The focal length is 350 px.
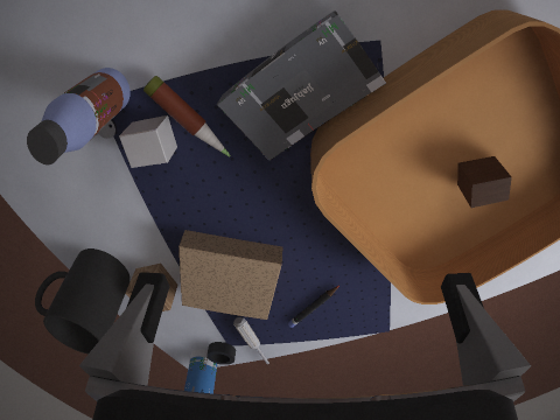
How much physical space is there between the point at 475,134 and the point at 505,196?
0.068 m

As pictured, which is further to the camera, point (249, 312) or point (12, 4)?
point (249, 312)

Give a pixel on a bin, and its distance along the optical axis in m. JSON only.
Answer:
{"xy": [449, 126], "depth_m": 0.298}

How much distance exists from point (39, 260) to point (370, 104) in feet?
7.339

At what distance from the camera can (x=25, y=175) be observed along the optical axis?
365 mm

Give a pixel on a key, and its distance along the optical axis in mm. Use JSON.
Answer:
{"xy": [107, 130], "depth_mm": 319}

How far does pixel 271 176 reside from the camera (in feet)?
1.146

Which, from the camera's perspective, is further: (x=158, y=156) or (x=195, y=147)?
(x=195, y=147)

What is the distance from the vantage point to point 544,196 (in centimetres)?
33.7

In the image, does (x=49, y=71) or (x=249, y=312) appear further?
(x=249, y=312)

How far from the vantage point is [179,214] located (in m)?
0.386

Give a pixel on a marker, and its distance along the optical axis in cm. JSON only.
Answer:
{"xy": [182, 112], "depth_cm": 29.3}

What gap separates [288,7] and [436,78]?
129 millimetres

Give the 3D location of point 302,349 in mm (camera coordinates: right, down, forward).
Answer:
(36, 233, 557)

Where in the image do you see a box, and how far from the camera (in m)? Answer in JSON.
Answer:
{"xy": [301, 86], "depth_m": 0.264}

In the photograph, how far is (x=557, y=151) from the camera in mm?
299

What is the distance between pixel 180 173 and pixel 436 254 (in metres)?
0.314

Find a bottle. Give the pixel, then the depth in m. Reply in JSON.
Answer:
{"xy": [78, 114], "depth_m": 0.226}

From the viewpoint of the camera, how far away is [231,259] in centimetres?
38.4

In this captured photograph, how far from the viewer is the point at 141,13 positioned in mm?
254

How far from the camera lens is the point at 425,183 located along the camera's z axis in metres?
0.339

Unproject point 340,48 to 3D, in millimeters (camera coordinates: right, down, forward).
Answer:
(44, -122, 243)

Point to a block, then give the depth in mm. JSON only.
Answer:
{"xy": [148, 141], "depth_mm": 295}
